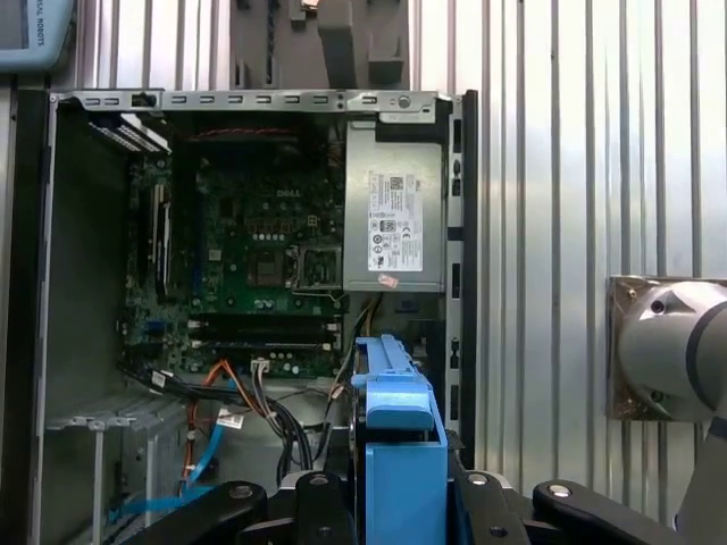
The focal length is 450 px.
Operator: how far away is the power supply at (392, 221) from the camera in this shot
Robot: 35.5 cm
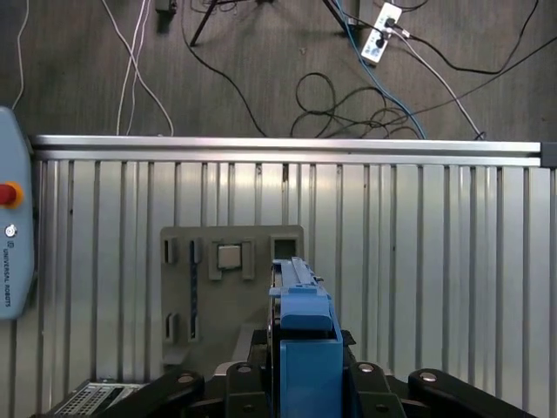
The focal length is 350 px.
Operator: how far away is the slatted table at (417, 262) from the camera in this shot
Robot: 51.0 cm
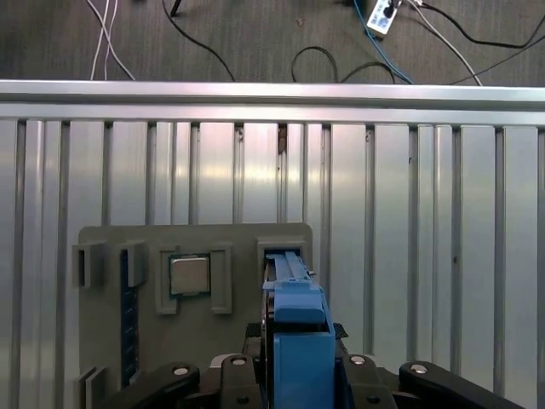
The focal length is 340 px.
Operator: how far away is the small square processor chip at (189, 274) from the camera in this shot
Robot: 28.7 cm
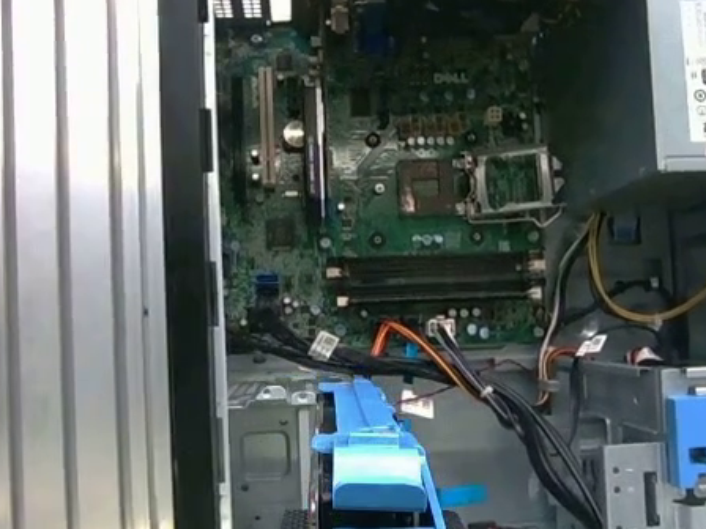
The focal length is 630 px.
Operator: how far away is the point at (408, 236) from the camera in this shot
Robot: 46.7 cm
